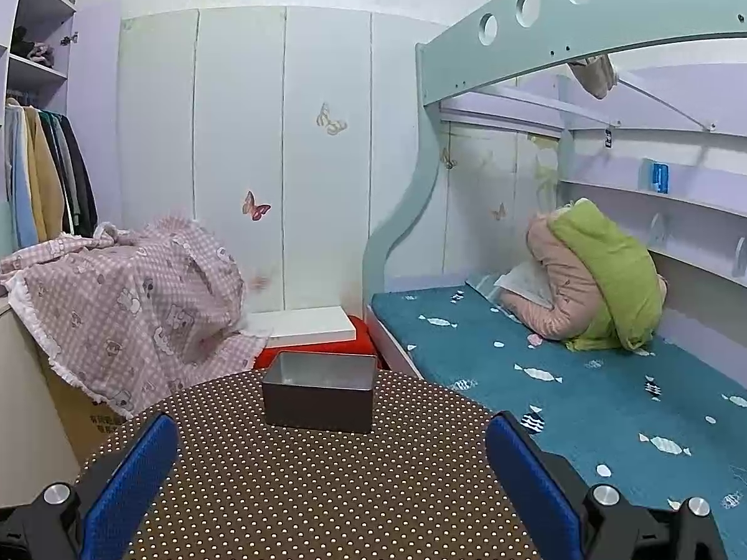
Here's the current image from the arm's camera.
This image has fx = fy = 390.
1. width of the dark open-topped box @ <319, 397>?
14.1 centimeters.
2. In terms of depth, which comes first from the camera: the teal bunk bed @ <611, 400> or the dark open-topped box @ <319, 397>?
The dark open-topped box.
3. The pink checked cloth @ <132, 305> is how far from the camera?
93.1 centimeters.
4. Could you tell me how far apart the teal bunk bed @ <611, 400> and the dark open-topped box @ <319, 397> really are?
99.3 centimeters.
